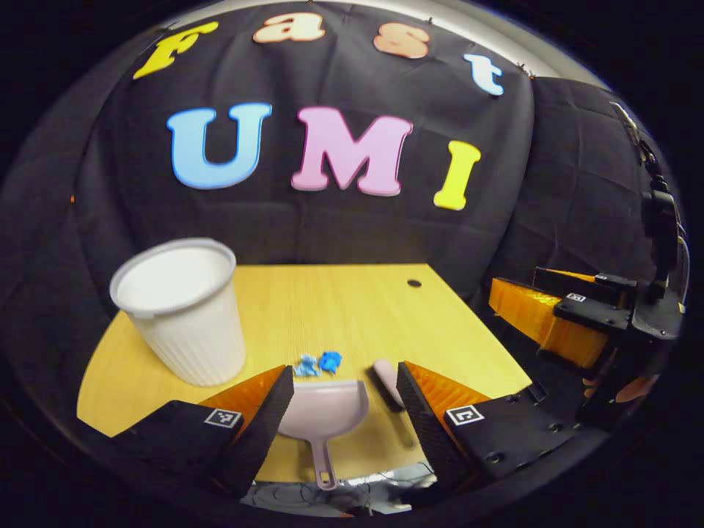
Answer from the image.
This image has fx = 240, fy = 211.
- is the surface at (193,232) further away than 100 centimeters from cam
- no
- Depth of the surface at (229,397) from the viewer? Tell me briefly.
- Estimated at 8.0 centimeters.
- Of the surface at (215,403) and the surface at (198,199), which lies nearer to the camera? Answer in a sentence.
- The surface at (215,403) is closer to the camera.
